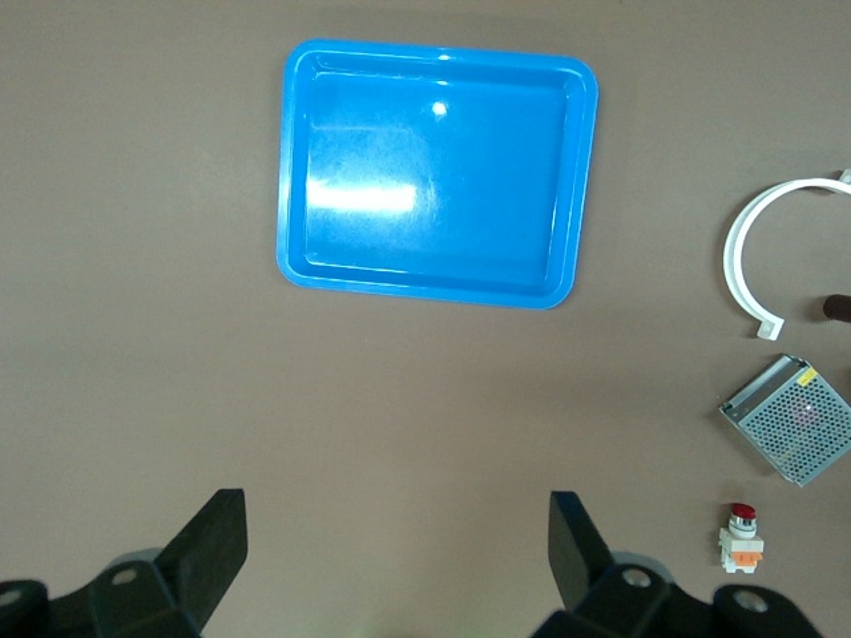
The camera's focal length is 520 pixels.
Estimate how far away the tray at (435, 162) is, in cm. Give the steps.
Physical size ≈ 33.2 cm
Edges: (281, 158), (585, 186)
Size in pixels = √((585 − 281)² + (186 − 158)²) = 305 px
Distance = focal length × physical size ÷ size in pixels = 520 × 33.2 ÷ 305 = 56.6 cm
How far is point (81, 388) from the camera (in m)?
0.646
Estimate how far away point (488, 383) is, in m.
0.619
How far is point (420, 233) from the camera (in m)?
0.594
